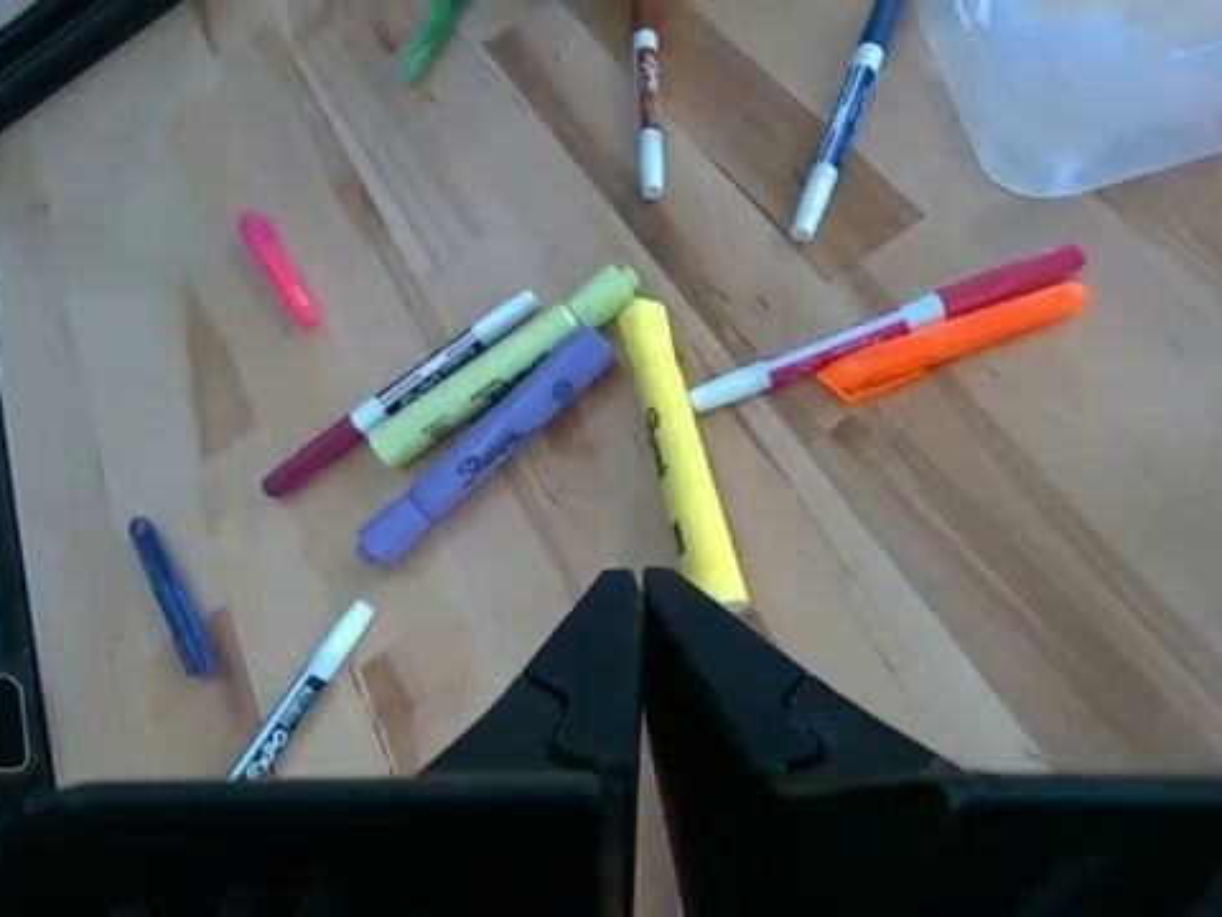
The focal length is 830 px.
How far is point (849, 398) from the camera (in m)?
0.280
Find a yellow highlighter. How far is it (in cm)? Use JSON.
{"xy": [709, 561], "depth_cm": 26.0}
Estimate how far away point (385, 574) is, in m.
0.316
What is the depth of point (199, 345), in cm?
40.3
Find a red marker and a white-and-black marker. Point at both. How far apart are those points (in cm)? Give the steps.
Red marker: pixel (1047, 268), depth: about 26.9 cm
White-and-black marker: pixel (352, 622), depth: about 30.6 cm
Offset across the image: about 26.7 cm
Depth offset = 30.6 - 26.9 = 3.7 cm
Distance = sqrt(offset across the image^2 + depth offset^2) = sqrt(26.7^2 + 3.7^2) = 27.0 cm
